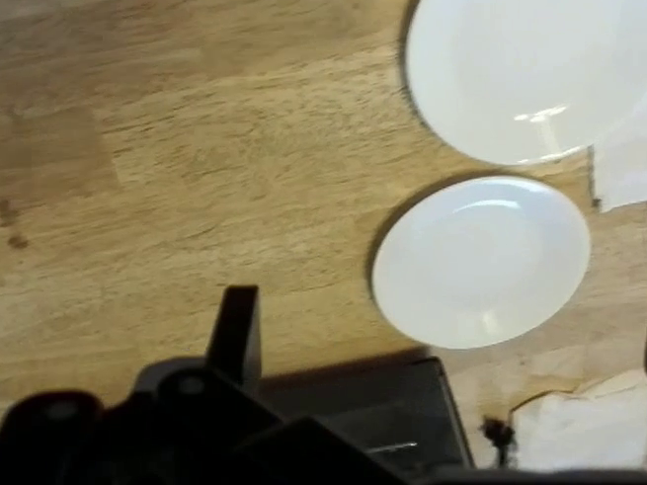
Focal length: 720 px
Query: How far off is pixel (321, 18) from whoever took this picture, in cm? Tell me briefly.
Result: Roughly 44.5 centimeters.
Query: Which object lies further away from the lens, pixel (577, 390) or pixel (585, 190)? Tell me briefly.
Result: The more distant is pixel (577, 390).
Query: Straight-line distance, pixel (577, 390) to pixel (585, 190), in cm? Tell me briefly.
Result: The distance is about 23.3 centimeters.
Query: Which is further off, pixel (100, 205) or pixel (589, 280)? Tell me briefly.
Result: Pixel (589, 280) lies farther out.
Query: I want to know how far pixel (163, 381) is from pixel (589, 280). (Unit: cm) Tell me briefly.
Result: Around 54.8 centimeters.
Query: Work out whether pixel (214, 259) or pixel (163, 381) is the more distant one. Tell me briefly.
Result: Pixel (214, 259) is farther.
